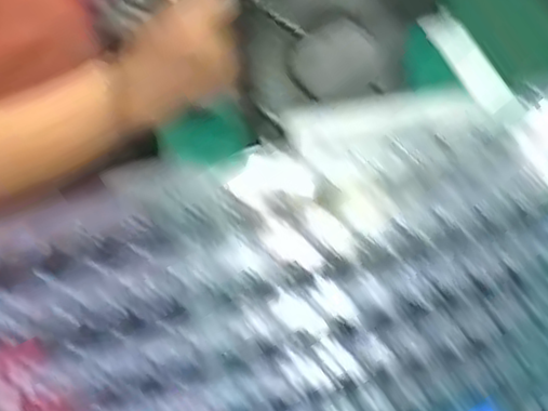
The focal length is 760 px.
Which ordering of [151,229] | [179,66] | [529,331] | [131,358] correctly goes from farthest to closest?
1. [179,66]
2. [529,331]
3. [131,358]
4. [151,229]

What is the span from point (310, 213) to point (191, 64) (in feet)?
1.354

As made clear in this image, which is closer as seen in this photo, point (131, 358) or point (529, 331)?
point (131, 358)

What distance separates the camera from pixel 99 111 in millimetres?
737

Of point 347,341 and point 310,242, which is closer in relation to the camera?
point 310,242

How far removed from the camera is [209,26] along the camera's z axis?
0.701 meters

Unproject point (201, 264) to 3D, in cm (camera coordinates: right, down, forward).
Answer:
(-3.1, 2.6, 33.8)

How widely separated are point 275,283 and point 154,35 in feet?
1.351

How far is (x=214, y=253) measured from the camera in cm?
33.7

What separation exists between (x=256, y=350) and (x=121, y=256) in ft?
0.309

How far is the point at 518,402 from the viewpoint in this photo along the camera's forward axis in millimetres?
415

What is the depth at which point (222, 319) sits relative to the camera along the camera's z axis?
1.192 ft

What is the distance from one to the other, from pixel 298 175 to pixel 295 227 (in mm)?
25

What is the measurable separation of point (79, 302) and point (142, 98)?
430 millimetres

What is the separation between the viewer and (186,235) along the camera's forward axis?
1.083 feet

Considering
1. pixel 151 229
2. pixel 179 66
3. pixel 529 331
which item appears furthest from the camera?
pixel 179 66

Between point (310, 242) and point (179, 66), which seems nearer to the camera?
point (310, 242)

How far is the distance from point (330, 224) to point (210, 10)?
1.303 ft

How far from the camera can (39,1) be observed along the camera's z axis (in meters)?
0.976

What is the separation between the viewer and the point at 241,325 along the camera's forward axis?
1.211 feet

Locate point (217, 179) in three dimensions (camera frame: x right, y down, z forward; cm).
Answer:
(-2.2, -1.1, 32.3)

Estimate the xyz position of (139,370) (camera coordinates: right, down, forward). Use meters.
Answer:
(-0.062, 0.079, 0.365)

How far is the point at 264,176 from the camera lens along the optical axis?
328mm
